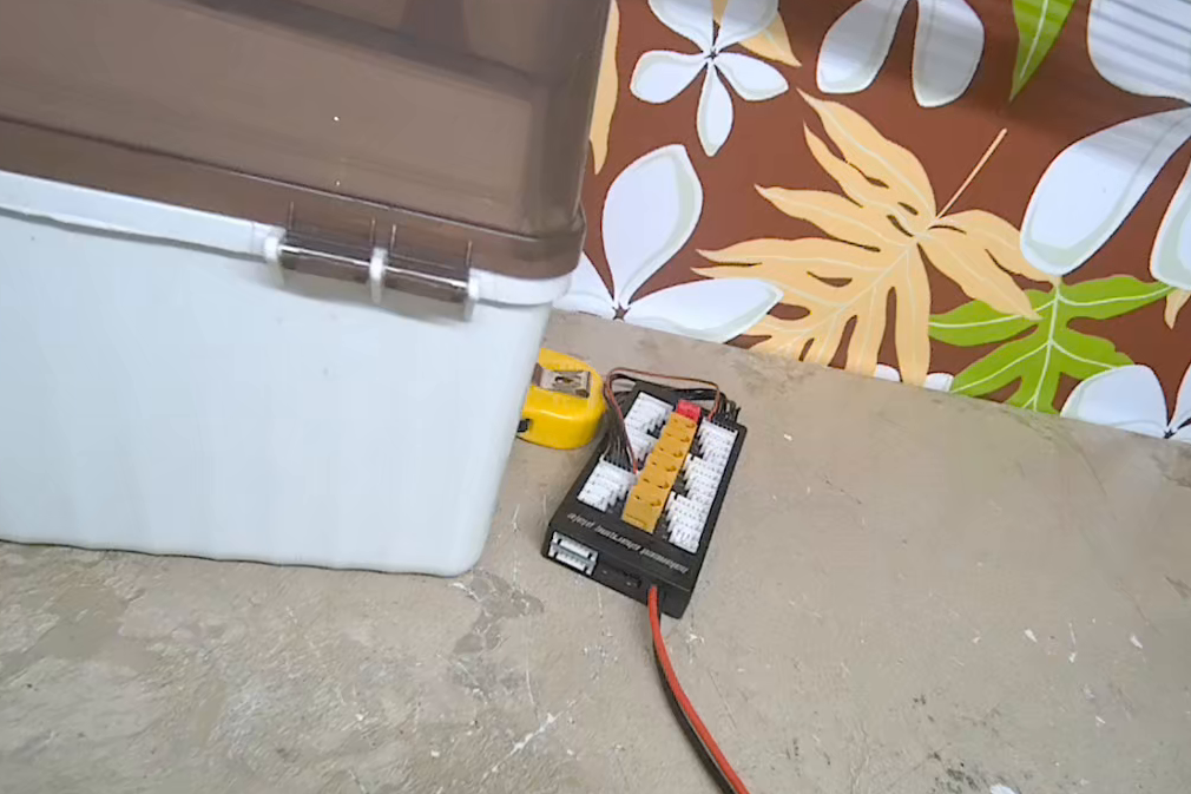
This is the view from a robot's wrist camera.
The answer for where the yellow tape measure is vertically in the image relative to the pale storage box at (48, 113) is down.
In this shot, the vertical image direction of the pale storage box at (48, 113) with respect to the black connector board at (631, 556) is up.
Compared with the yellow tape measure, the pale storage box at (48, 113) is, in distance from the camera, closer.
the black connector board at (631, 556) is the destination; in depth from the camera, the pale storage box at (48, 113) goes farther
Horizontally in the image, the black connector board at (631, 556) is, relative to the pale storage box at (48, 113), to the right.
Left/right direction to push the yellow tape measure to the pale storage box at (48, 113): left.
